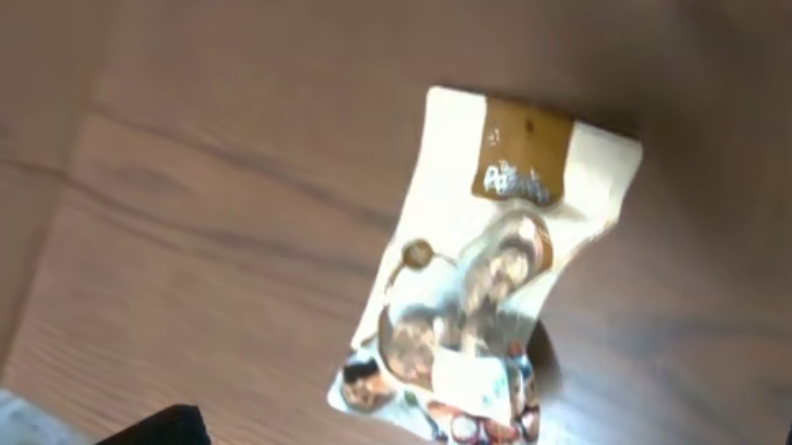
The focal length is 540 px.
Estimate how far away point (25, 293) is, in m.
0.476
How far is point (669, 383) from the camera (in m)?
0.333
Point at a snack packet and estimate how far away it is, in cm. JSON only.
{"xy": [523, 176], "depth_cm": 34.9}
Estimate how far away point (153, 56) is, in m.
0.454
